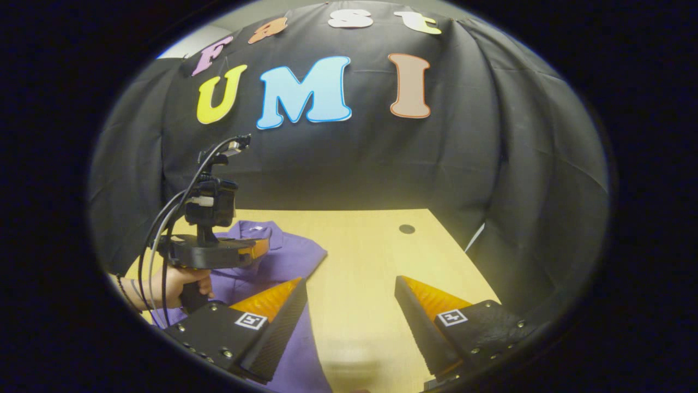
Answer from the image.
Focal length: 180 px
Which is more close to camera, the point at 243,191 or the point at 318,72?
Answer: the point at 318,72
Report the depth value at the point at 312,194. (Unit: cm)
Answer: 64.4 cm
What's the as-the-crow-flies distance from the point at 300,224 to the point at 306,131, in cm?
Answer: 35.8 cm
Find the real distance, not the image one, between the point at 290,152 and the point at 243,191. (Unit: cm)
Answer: 29.3 cm
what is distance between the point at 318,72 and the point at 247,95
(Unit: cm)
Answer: 31.1 cm
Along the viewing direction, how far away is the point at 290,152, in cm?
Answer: 57.7 cm
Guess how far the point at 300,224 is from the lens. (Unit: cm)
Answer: 56.2 cm
